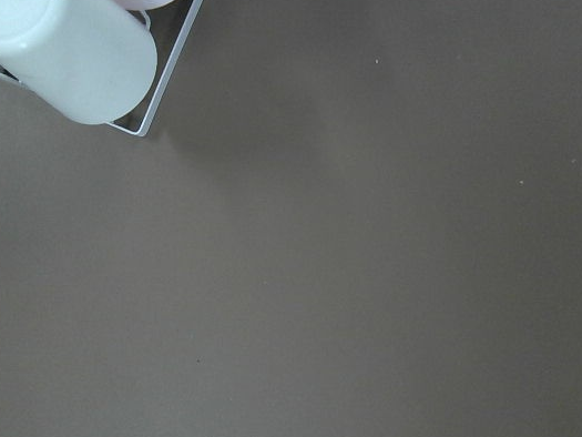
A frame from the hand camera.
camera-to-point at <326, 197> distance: 39.1 centimetres
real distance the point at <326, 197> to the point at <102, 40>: 19.5 centimetres
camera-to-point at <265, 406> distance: 39.9 centimetres
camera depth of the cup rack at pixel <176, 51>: 38.6 centimetres
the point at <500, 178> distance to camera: 38.5 centimetres
